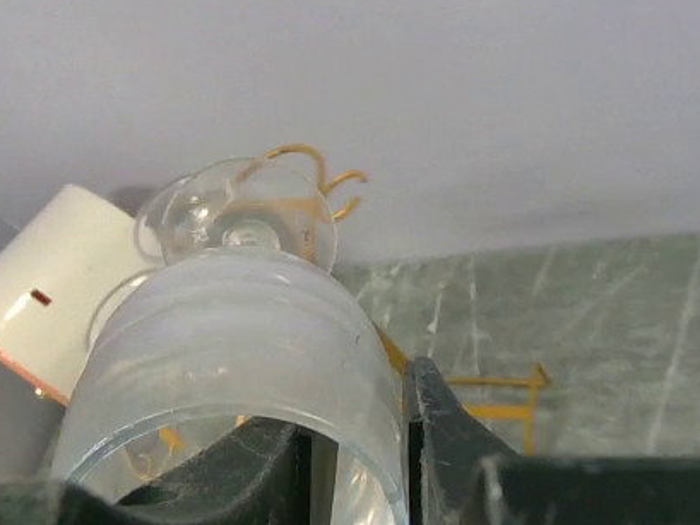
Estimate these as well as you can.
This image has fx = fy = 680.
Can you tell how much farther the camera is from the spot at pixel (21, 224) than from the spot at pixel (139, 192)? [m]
0.126m.

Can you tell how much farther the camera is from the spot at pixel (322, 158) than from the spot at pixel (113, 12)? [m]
0.101m.

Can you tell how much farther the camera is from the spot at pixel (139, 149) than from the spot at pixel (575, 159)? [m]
0.124m.

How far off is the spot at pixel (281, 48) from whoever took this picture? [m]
0.564m.

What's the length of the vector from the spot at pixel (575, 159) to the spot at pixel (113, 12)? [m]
0.410m.

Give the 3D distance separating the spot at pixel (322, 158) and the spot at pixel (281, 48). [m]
0.132m.

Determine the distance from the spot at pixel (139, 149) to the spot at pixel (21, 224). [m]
0.293m.

